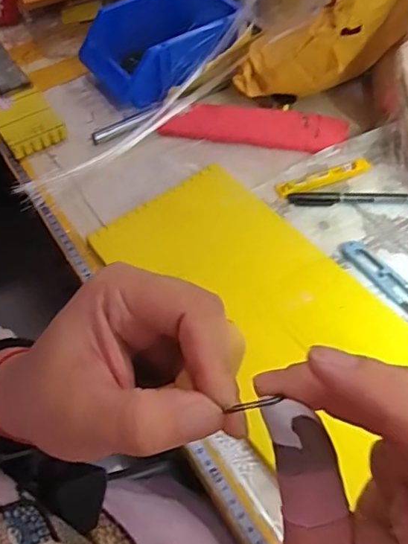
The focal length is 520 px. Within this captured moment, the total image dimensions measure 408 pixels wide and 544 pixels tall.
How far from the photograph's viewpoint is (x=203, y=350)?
175 millimetres

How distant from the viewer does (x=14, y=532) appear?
9.68 inches

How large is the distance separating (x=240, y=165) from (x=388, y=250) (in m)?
0.169

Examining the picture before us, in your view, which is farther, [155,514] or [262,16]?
[262,16]

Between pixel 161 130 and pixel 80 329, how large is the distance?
421 millimetres

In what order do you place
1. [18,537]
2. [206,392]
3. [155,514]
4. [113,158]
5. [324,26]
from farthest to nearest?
[113,158], [324,26], [155,514], [18,537], [206,392]

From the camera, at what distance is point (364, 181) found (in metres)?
0.547

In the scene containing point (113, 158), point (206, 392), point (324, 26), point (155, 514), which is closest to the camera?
point (206, 392)

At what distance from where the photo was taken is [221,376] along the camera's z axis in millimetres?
176

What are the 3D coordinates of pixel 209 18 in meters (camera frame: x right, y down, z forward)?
(0.006, -0.298, 0.592)

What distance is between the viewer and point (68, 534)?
0.263 meters

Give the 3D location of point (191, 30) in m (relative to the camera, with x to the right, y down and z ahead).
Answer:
(-0.015, -0.280, 0.582)

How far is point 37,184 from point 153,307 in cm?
40.2

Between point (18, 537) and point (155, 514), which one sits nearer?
point (18, 537)

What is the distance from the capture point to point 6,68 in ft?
2.070

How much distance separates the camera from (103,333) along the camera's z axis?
19.2 cm

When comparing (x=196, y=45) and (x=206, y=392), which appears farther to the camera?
(x=196, y=45)

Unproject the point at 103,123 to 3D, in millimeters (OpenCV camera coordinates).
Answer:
(-118, -176, 588)

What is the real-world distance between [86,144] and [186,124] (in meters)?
0.116

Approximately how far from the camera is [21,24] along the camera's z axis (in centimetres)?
73.3

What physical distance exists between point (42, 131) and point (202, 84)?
0.628 feet

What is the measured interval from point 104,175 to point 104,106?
0.114m

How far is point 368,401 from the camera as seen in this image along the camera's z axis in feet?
0.465
